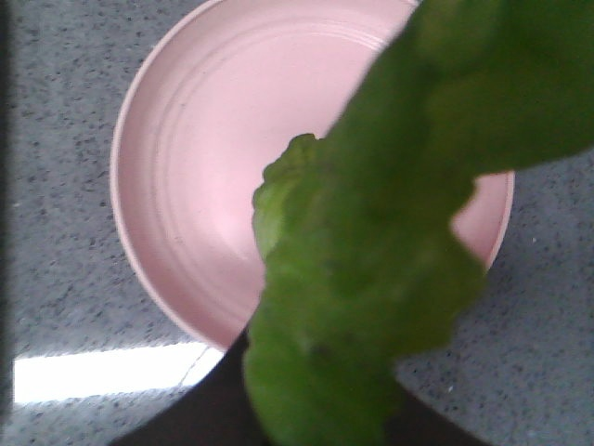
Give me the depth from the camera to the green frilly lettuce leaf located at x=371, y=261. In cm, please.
6
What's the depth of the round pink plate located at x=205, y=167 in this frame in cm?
24
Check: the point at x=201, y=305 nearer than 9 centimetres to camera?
Nope.
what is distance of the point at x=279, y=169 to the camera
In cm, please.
18
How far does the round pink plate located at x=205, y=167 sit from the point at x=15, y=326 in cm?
12
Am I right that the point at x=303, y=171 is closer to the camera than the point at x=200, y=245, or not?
Yep.
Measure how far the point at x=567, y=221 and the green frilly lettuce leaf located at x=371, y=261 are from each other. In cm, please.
24
